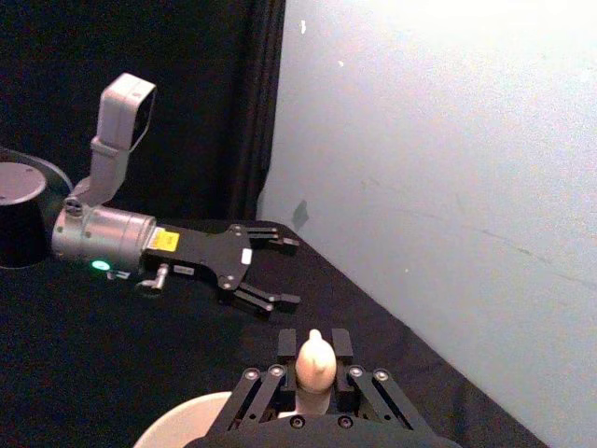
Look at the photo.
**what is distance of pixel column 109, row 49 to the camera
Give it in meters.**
Estimated at 0.789 meters.

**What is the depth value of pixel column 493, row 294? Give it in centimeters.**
Somewhere near 43.2 centimeters.

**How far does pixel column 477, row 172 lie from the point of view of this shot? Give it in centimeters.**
Its depth is about 45.1 centimeters.

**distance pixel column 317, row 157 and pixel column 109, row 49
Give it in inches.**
Close to 20.1 inches.

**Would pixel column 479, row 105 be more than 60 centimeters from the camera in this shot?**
No

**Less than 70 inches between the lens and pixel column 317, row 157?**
Yes

